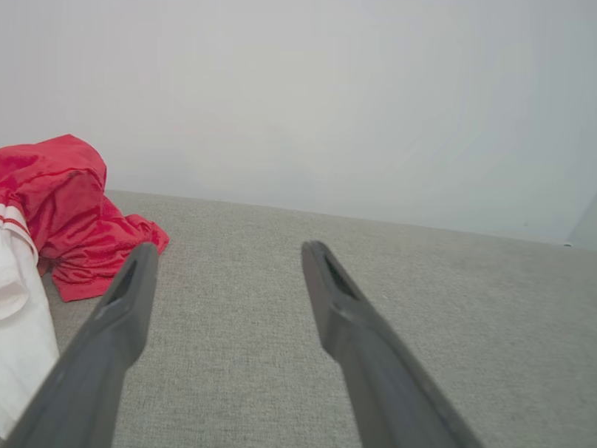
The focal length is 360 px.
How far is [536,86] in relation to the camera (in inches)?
24.79

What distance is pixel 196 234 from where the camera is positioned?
0.362m

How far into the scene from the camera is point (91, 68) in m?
0.464

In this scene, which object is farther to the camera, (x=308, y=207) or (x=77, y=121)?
(x=308, y=207)

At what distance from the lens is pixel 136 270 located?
84mm

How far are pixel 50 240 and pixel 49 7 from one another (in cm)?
38.2

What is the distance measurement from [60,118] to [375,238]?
18.99 inches

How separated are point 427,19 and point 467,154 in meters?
0.239

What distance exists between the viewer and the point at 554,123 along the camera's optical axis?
0.673 meters

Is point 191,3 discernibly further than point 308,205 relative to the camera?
No

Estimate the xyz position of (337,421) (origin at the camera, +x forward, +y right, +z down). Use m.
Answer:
(0.232, 0.022, 0.119)

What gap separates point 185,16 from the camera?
0.459m

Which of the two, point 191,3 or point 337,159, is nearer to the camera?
point 191,3

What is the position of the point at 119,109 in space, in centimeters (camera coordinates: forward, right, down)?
(49.9, -26.9, -17.4)

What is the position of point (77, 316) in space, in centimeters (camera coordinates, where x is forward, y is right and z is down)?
(24.7, -16.2, 7.0)

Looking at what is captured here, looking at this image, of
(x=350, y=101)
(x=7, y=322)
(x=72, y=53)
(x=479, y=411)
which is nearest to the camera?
(x=7, y=322)

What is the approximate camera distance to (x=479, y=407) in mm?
264

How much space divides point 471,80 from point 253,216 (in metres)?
0.426

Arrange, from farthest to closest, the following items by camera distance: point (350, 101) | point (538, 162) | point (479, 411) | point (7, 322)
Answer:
1. point (538, 162)
2. point (350, 101)
3. point (479, 411)
4. point (7, 322)

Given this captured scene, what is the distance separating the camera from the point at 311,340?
0.277 m

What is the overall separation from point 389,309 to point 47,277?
0.932ft

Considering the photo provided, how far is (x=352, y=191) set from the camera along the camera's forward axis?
2.147ft

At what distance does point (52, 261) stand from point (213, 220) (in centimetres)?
16.9
